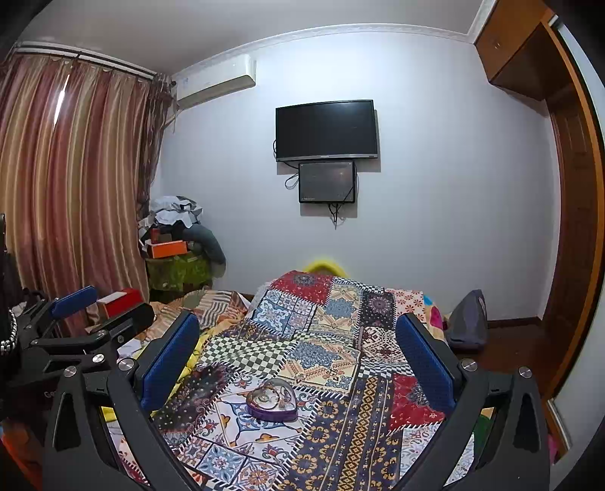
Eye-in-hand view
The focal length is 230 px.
A straight line from the television seen at (327, 130) to the air conditioner seen at (216, 81) would be one hundred thirteen centimetres long.
In camera coordinates, the point at (369, 397) has a depth of thirty-nine centimetres.
A string stretched from the point at (321, 219) to the point at (235, 115) would measure one hundred seventeen centimetres.
In this image, the depth of the air conditioner seen at (216, 81) is roughly one hundred fifty-eight centimetres.
Between the point at (461, 368) and the point at (131, 160), the nearer to the camera turns out to be the point at (461, 368).
